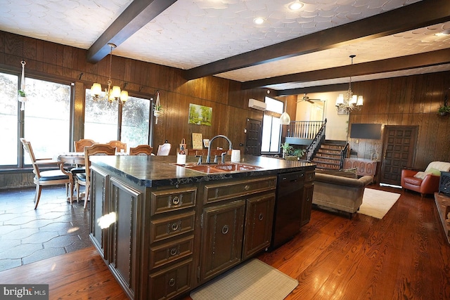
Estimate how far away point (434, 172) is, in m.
5.80
